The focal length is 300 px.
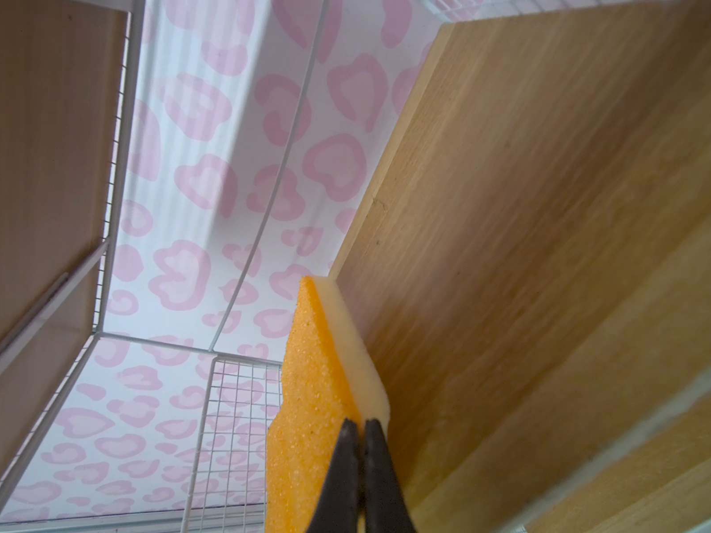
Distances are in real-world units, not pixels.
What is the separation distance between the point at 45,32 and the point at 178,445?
0.619 metres

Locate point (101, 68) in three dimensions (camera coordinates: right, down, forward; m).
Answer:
(-0.121, -0.088, 0.144)

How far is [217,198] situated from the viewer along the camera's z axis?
331 mm

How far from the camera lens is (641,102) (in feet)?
0.249

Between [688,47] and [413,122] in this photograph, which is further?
[413,122]

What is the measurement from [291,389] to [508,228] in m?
0.127

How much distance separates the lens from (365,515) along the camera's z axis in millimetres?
65

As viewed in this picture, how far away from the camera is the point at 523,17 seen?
0.394ft

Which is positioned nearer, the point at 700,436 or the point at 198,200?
the point at 700,436

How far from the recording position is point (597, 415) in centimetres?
7.0

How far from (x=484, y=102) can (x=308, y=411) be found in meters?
0.147

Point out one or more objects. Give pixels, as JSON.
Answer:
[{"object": "rectangular orange-over-yellow sponge", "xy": [322, 369]}]

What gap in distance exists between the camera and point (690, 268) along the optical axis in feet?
0.201

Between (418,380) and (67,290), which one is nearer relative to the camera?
(418,380)

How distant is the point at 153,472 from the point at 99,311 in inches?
20.01

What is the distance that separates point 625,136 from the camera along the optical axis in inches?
3.04

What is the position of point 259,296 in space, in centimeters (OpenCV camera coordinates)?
(-13.1, 3.9, 41.2)

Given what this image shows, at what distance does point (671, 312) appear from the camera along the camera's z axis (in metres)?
0.062
